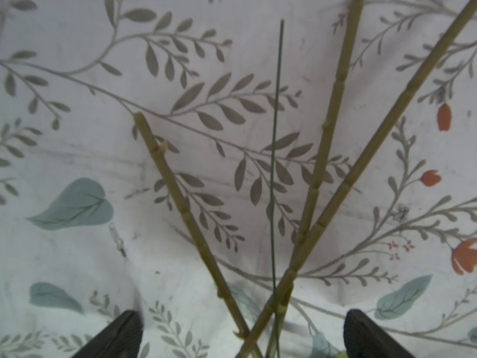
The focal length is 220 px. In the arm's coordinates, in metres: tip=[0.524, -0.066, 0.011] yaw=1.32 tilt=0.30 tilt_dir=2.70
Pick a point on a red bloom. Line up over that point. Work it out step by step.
Red bloom: at (466, 257)
Where the gripper would land: (247, 313)
Gap right in the picture ≈ 0.098 m
Gap up in the picture ≈ 0.024 m
Picture right, in the arm's axes = (cos(yaw), sin(yaw)) = (cos(1.32), sin(1.32)) = (0.248, 0.969)
Picture up, in the arm's axes = (-sin(yaw), cos(yaw)) = (-0.969, 0.248)
Move = gap right * picture right + gap up * picture up = 0.098 * (0.248, 0.969) + 0.024 * (-0.969, 0.248) = (0.001, 0.101) m
Goal = tip + move = (0.524, -0.066) + (0.001, 0.101) = (0.525, 0.035) m
Distance to move = sqrt(0.001^2 + 0.101^2) = 0.101 m
Lined up already (within 0.02 m)? 0.101 >= 0.02, so no
